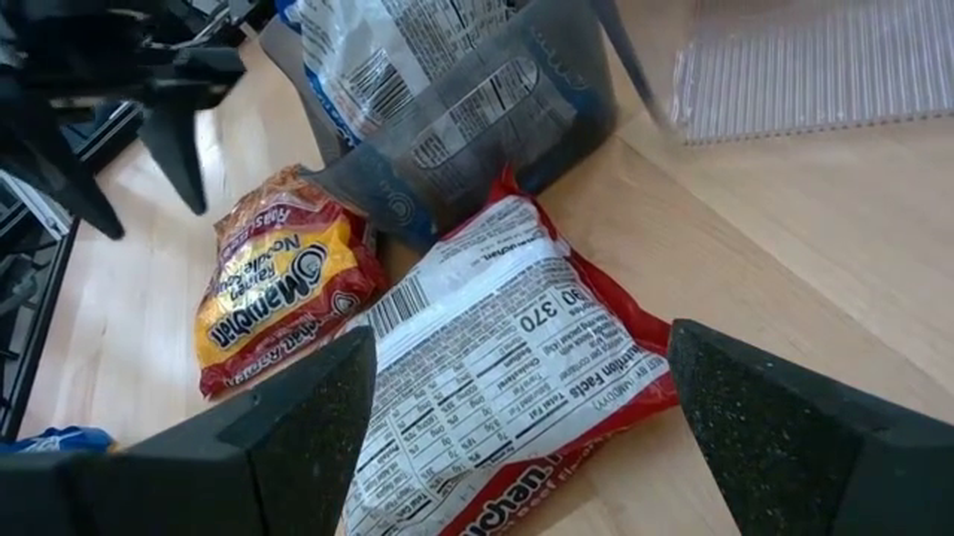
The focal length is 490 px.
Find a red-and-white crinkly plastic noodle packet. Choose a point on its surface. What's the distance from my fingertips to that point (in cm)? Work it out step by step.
Where the fingertips would meet: pixel (525, 350), depth: about 10.9 cm
Red-and-white crinkly plastic noodle packet: pixel (525, 367), depth: about 15.3 cm
Ahead = object depth - fingertip depth = 15.3 - 10.9 = 4.4 cm
Right of the fingertips: about 0.4 cm
Down from the fingertips: about 1.3 cm
Straight-line distance = sqrt(ahead^2 + right^2 + down^2) = sqrt(4.4^2 + 0.4^2 + 1.3^2) = 4.6 cm
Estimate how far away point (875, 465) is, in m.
0.058
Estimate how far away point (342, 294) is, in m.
0.238
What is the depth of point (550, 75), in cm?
20.3
